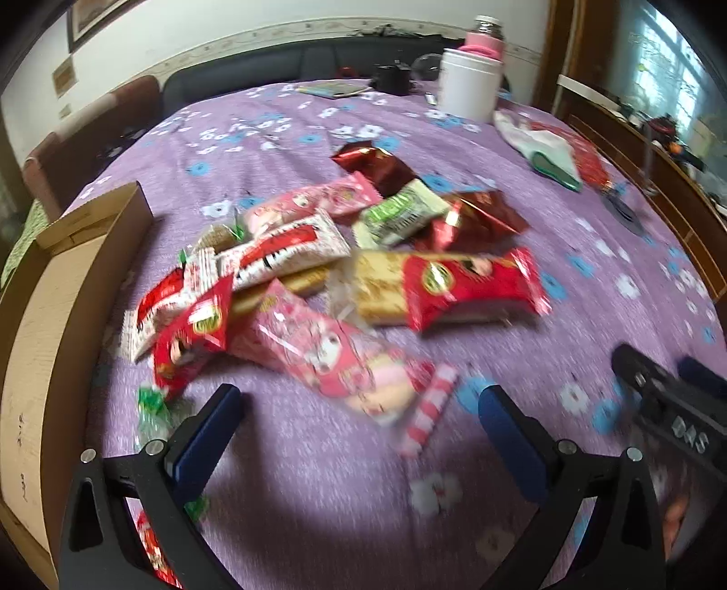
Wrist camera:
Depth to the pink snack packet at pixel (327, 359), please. 10.2 cm
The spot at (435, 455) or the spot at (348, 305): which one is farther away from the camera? the spot at (348, 305)
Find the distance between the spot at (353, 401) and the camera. 10.0 cm
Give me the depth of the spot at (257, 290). 12.3 cm
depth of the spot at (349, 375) 10.0 cm
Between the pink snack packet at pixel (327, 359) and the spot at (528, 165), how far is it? 29.1 cm
